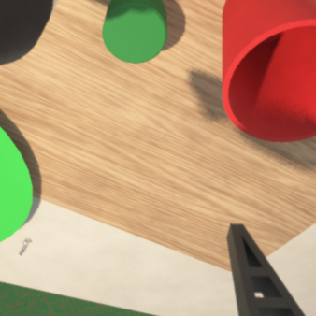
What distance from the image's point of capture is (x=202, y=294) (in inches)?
21.28

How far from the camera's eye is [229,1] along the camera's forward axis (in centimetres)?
25.6

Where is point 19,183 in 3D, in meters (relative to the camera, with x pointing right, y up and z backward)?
(-0.133, -0.025, -0.375)

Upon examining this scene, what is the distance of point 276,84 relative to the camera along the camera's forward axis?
257 mm

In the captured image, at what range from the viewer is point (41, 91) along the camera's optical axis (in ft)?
1.045

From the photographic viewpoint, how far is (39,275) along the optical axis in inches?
20.38

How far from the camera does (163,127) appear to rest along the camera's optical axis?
0.344 metres

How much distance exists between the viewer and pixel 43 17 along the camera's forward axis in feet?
0.507

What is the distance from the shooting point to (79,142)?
1.170 feet

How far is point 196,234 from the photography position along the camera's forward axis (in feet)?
1.468
